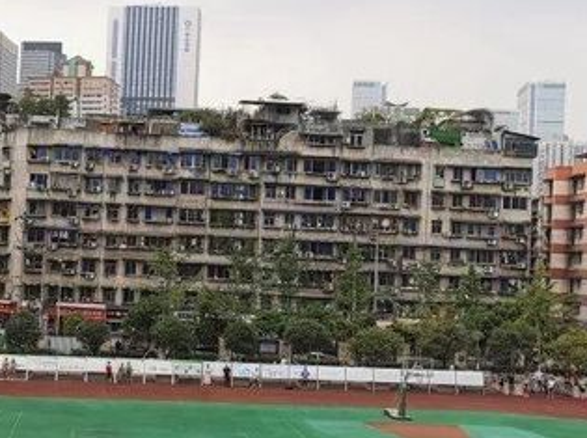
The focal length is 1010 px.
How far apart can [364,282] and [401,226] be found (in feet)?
21.7

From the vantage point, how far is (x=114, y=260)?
63.0 metres

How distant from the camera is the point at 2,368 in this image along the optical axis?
143 ft

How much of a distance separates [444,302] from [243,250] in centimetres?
1239

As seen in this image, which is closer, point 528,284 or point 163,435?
point 163,435

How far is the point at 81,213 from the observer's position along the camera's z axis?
62.9 m

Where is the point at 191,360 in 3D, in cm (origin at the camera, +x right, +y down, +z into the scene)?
(-484, 669, 4756)

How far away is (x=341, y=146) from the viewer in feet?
215

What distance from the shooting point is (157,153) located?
208 feet

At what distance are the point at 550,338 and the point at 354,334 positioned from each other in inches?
404

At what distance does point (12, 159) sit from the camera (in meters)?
63.1

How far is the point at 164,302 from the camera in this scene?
5121 cm

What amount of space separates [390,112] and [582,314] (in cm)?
2254

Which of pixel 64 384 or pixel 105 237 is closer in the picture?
pixel 64 384

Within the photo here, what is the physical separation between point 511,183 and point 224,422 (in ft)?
120

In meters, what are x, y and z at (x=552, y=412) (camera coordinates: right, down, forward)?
(10.51, 7.94, 42.78)

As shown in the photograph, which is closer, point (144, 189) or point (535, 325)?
point (535, 325)

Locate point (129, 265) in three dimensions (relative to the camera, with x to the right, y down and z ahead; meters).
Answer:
(-10.30, 2.93, 63.05)

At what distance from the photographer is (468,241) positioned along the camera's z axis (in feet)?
218

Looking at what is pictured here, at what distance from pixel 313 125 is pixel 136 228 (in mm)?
13318

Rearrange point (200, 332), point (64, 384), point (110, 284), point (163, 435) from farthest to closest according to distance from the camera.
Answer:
point (110, 284) > point (200, 332) > point (64, 384) > point (163, 435)

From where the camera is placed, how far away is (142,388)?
4253 centimetres

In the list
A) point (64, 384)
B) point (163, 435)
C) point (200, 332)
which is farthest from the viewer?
point (200, 332)
